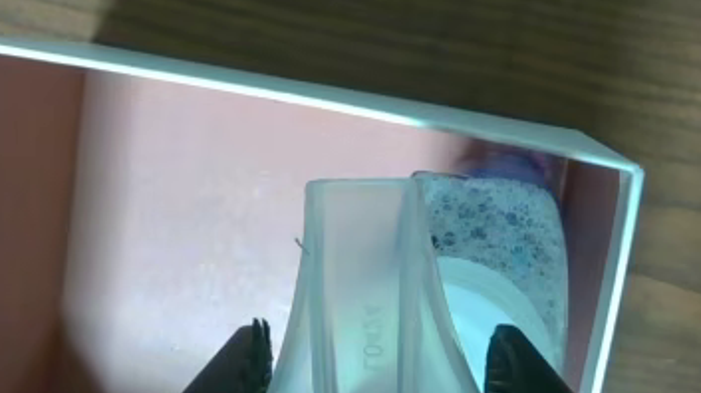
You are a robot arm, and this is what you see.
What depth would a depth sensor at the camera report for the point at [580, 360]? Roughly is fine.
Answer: About 156 millimeters
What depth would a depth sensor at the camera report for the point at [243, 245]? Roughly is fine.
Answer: About 254 millimeters
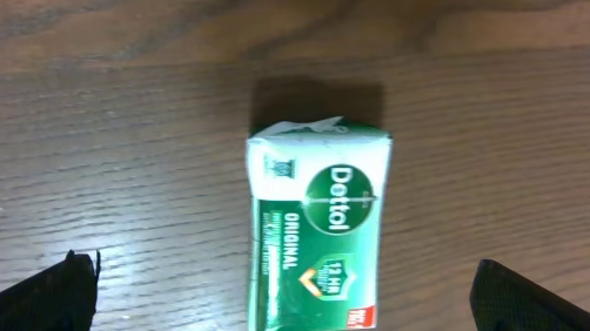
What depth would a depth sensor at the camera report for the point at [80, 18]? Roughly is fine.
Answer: About 144 millimeters
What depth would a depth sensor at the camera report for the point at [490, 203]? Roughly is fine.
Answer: About 192 millimeters
